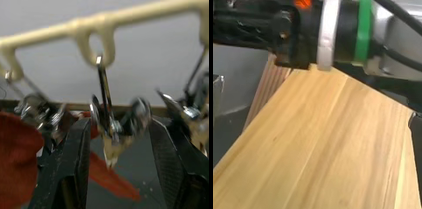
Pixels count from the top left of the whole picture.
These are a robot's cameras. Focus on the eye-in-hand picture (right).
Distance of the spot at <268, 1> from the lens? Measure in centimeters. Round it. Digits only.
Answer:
24
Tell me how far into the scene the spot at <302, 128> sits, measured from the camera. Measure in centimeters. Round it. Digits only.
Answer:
55
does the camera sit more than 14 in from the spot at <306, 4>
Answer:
no
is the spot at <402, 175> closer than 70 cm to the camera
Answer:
yes
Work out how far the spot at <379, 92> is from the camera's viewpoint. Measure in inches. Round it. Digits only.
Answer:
26
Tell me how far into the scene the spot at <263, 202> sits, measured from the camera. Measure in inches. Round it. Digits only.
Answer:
17
